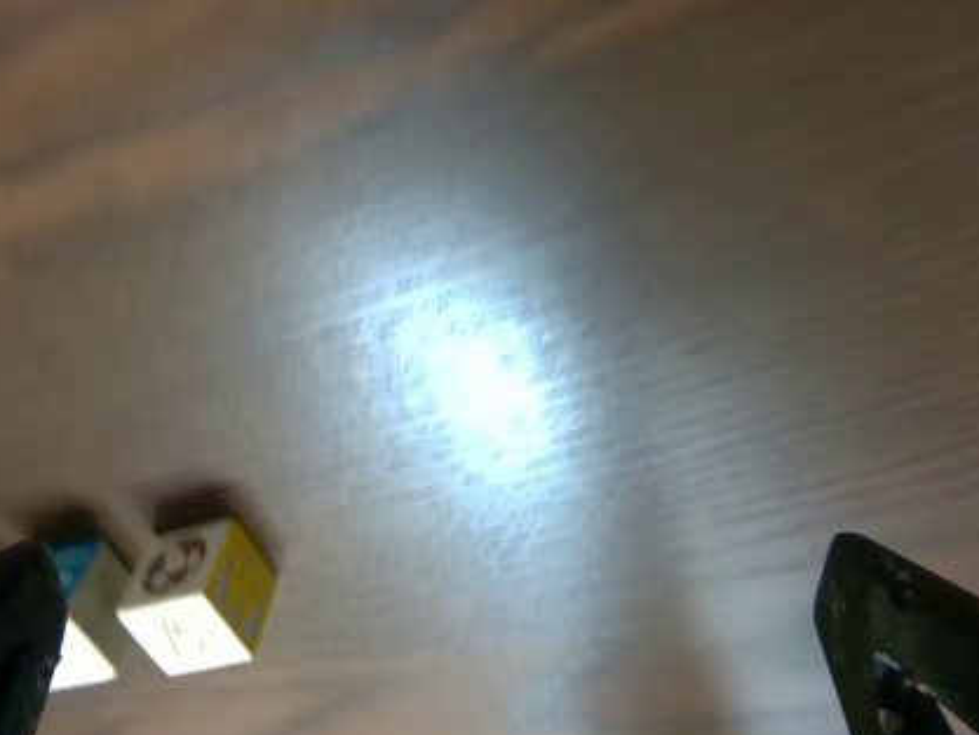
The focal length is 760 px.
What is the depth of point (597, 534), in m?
0.22
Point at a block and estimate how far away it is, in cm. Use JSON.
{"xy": [193, 607], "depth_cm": 21.2}
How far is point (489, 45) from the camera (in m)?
0.16
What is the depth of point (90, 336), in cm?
20.6
